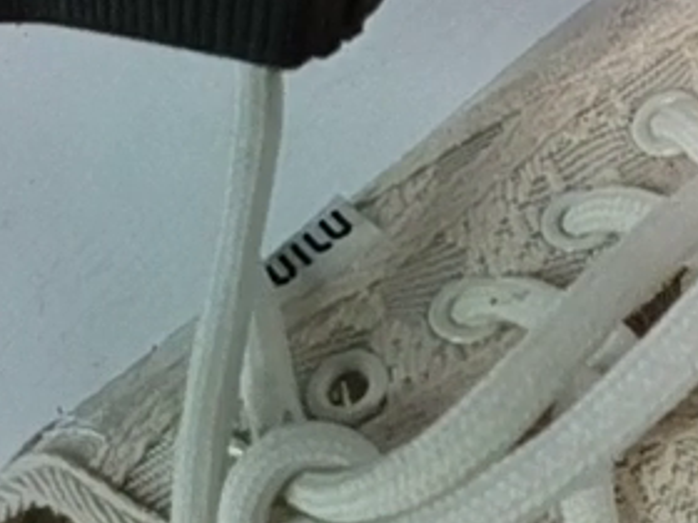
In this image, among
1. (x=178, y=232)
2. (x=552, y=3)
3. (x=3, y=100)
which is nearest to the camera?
(x=552, y=3)

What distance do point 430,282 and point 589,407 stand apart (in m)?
0.029

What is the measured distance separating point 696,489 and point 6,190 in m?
0.243

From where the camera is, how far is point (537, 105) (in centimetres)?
10.3

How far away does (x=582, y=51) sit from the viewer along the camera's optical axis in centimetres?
10.3

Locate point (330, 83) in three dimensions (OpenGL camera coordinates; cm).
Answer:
(-0.4, 4.0, -19.1)

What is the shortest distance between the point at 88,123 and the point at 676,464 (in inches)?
8.20

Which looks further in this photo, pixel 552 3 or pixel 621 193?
pixel 552 3

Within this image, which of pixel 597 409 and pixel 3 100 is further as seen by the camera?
pixel 3 100

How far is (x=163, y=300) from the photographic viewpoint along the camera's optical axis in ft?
0.684

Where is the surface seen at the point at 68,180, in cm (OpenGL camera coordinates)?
(-8.3, 2.5, -24.4)

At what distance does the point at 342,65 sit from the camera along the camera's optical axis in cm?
18.9

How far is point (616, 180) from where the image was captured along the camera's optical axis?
93mm

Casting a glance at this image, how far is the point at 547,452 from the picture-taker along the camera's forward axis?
0.069 m

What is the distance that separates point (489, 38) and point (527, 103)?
6.9 cm

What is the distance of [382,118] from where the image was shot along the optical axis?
0.180 metres

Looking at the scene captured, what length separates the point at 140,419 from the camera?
3.86 inches

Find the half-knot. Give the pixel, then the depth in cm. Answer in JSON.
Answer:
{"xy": [280, 489], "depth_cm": 8.0}
